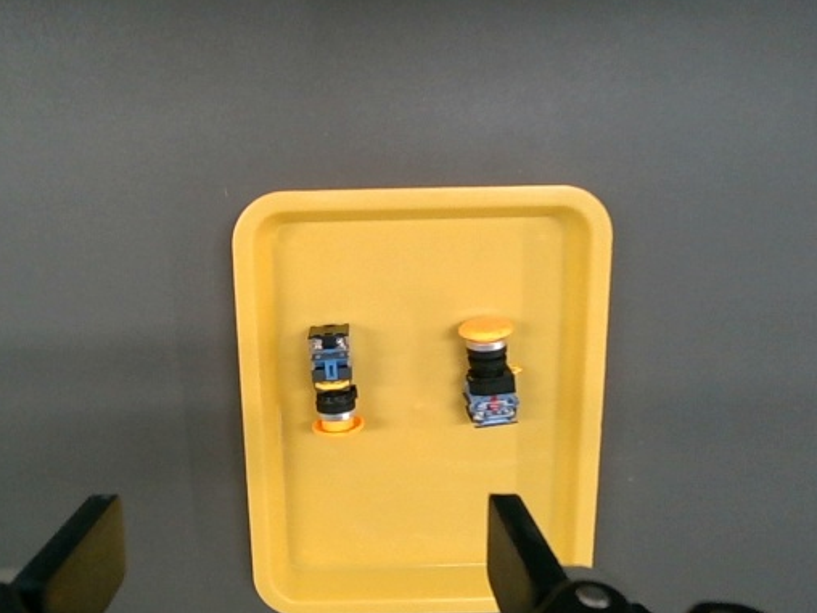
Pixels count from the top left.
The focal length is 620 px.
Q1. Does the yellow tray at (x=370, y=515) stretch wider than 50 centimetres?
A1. nope

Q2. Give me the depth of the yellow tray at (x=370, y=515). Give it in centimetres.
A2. 51.0 centimetres

